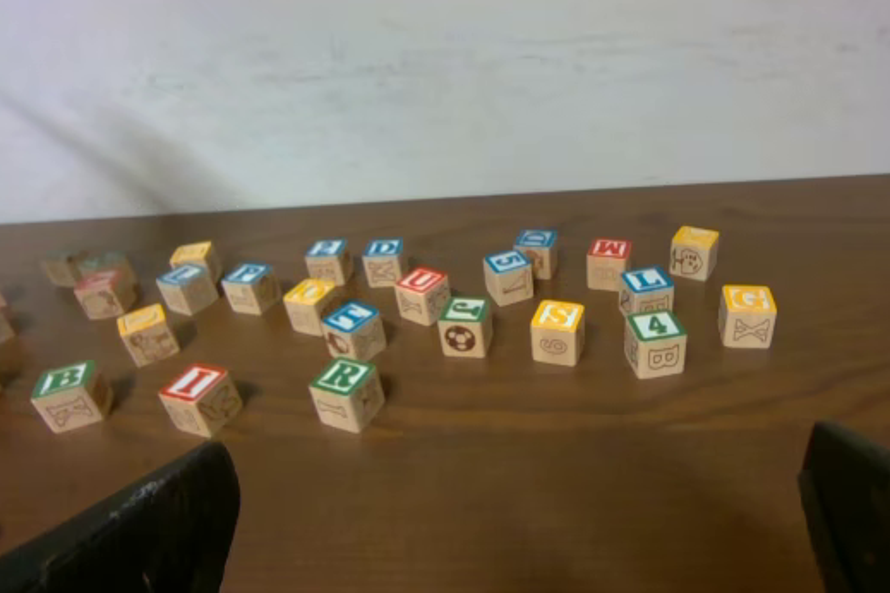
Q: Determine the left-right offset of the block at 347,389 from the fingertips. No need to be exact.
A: Roughly 93 millimeters left for the block at 347,389.
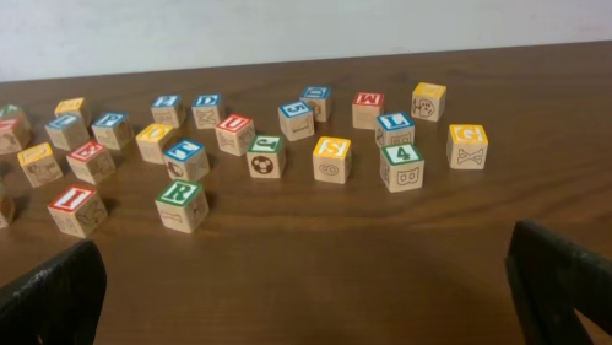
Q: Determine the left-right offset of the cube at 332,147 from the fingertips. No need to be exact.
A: Roughly 33 millimeters right for the cube at 332,147.
